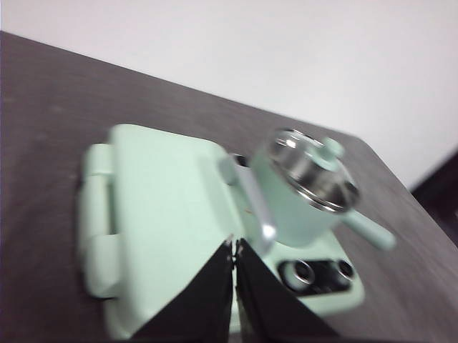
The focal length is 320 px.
Q1. What is the current distance between the fingertips and the lid at 309,163? Tell me briefly.
A1. 335 mm, roughly.

